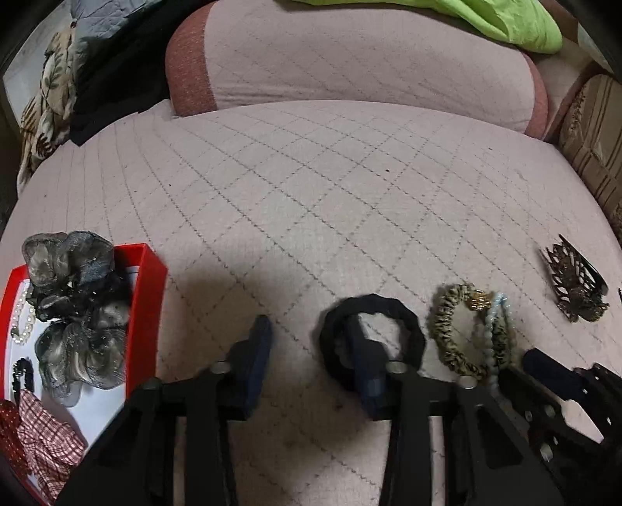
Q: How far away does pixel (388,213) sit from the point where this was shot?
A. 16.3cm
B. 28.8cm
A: A.
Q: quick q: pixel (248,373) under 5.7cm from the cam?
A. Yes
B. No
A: B.
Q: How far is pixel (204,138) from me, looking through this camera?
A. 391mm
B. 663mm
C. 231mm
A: C.
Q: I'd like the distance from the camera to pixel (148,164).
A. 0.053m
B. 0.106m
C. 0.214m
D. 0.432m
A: C.
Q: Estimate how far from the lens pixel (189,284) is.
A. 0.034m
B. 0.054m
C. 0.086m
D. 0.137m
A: D.
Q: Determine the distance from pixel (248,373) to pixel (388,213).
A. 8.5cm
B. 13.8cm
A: B.
